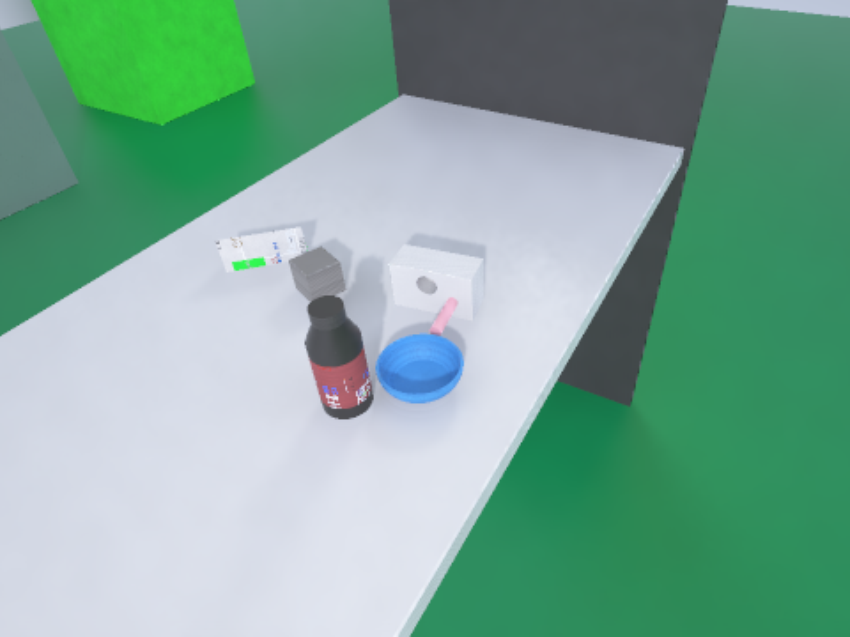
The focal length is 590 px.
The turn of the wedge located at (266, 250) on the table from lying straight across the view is 13°.
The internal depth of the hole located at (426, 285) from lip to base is 2.2 cm.
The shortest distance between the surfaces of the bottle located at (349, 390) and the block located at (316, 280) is 13.0 cm.
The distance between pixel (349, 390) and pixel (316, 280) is 18.2 cm.
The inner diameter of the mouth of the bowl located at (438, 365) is 7.8 cm.
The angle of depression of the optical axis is 41°.
